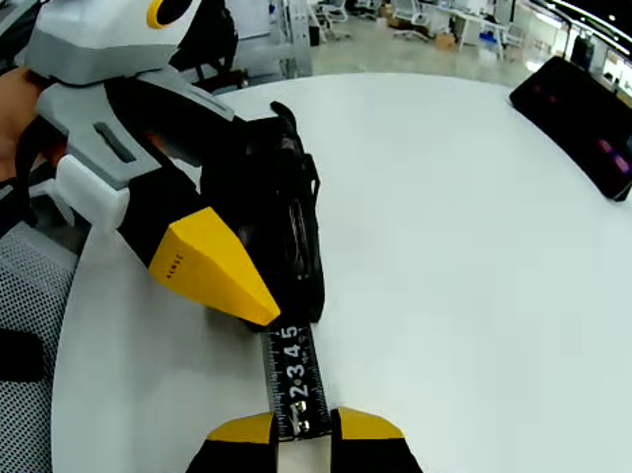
Prompt: what is distance between the point at (524, 143) and the point at (362, 31)
Use cm.
Response: 395.2

Prompt: Work out how far the point at (409, 288) is from the camera's viewpoint. Use cm.
Response: 15.2

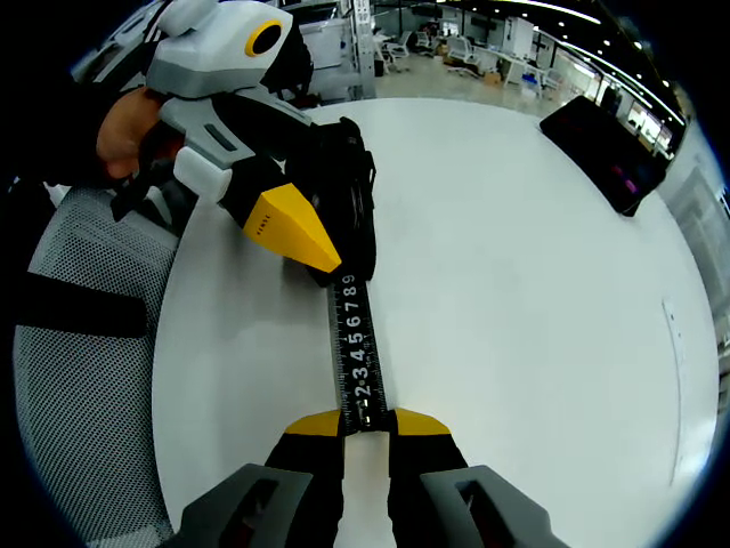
Prompt: what is distance between the point at (326, 373) and the point at (285, 196)
Use cm.
Response: 10.0

Prompt: Work out how far the point at (486, 330) is from the camera's viewpoint. Use cm.
Response: 13.7

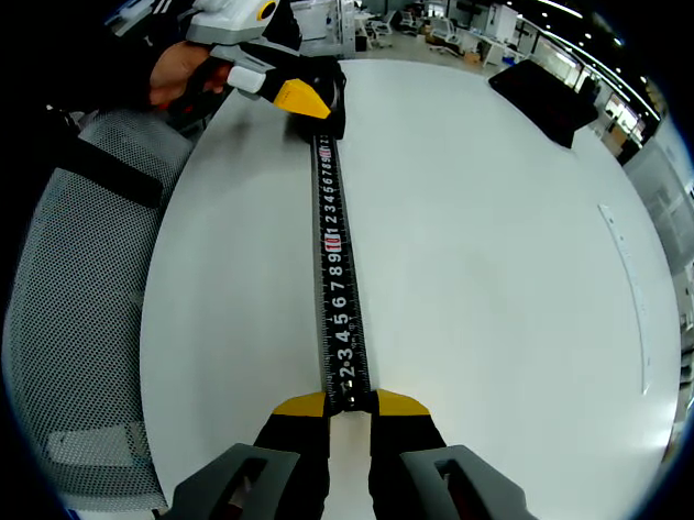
Prompt: what is distance between the point at (210, 287) and the point at (439, 274)
Use cm.
Response: 16.0

Prompt: Work out how far the point at (477, 290) is from the camera's viewpoint. Use cm.
Response: 13.8

